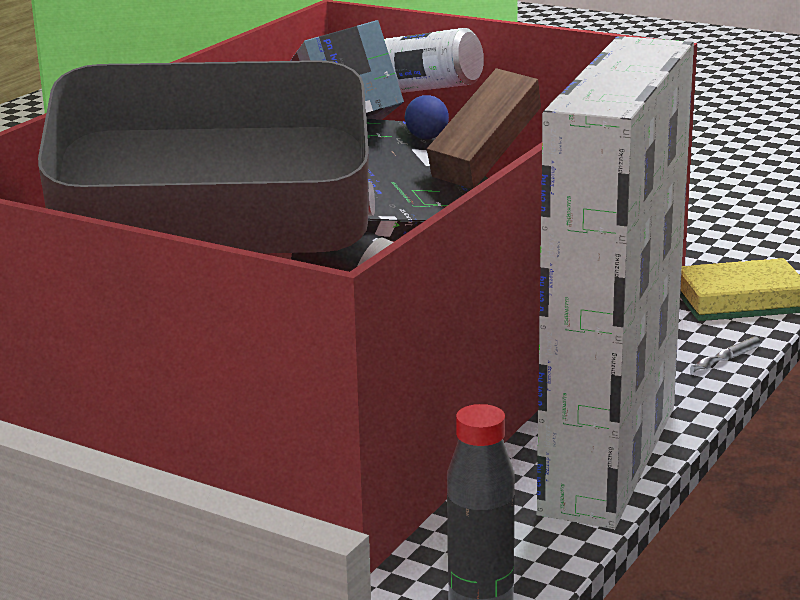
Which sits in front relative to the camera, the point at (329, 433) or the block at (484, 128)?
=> From the camera's viewpoint, the closer of the point at (329, 433) and the block at (484, 128) is the point at (329, 433).
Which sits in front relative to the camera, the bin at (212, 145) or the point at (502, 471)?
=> From the camera's viewpoint, the closer of the bin at (212, 145) and the point at (502, 471) is the point at (502, 471).
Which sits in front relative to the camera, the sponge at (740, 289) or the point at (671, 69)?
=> From the camera's viewpoint, the closer of the sponge at (740, 289) and the point at (671, 69) is the point at (671, 69).
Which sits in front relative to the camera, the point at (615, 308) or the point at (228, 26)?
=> From the camera's viewpoint, the closer of the point at (615, 308) and the point at (228, 26) is the point at (615, 308).
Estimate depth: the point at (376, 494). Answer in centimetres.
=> The image puts the point at (376, 494) at a depth of 106.2 cm.
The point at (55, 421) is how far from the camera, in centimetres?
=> The point at (55, 421) sits 116.9 cm from the camera.
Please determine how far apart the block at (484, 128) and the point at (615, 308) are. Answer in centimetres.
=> The actual distance between the block at (484, 128) and the point at (615, 308) is close to 37.4 cm.
